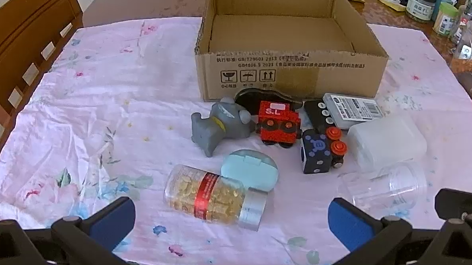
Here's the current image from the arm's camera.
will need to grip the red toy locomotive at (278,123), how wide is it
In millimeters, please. 48 mm.
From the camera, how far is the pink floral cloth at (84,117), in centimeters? 37.4 cm.
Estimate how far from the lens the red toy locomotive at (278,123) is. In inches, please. 13.2 in.
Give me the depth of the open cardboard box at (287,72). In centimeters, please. 35.9 cm.
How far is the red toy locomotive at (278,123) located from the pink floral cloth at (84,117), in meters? 0.260 m.
